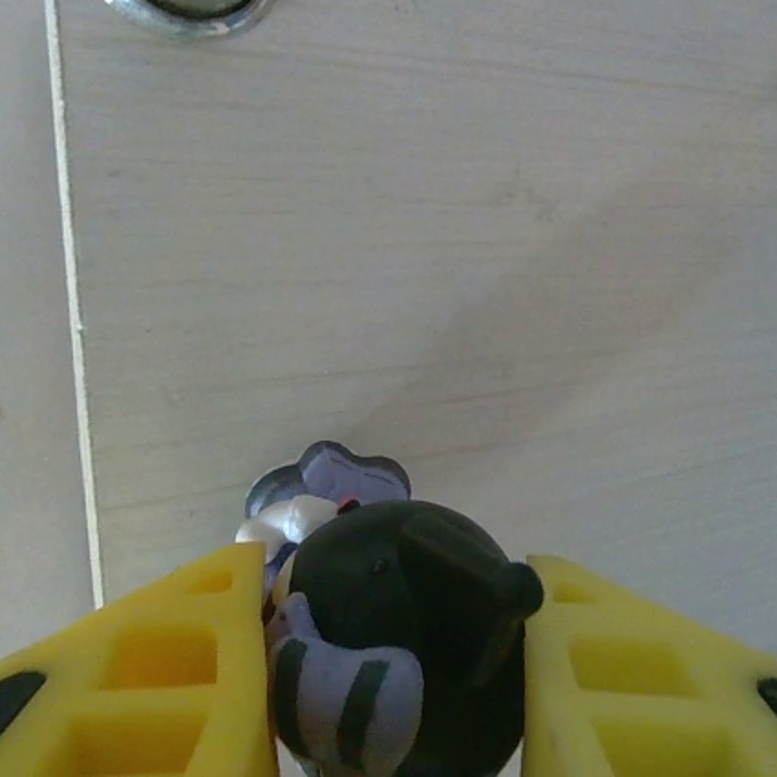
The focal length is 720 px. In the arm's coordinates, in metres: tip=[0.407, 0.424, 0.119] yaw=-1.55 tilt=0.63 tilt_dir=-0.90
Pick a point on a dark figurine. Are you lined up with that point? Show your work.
Dark figurine: at (401, 633)
Spot straight below the gripper: (301, 516)
Gap right in the picture ≈ -0.012 m (measured parallel to the ground, though from here the point appears right of the landing spot)
Gap up in the picture ≈ 0.007 m (measured parallel to the ground, though from here the point appears below the landing spot)
Picture right, in the arm's axes = (cos(yaw), sin(yaw)) = (cos(-1.55), sin(-1.55)) = (0.021, -1.000)
Picture up, in the arm's axes = (-sin(yaw), cos(yaw)) = (1.000, 0.021)
Move = gap right · picture right + gap up · picture up = -0.012 · (0.021, -1.000) + 0.007 · (1.000, 0.021) = (0.007, 0.012) m
Target = tip + move = (0.407, 0.424) + (0.007, 0.012) = (0.414, 0.436) m
Distance to move = √(0.007² + 0.012²) = 0.014 m
Lined up (within 0.02 m)? 0.014 < 0.02, so yes
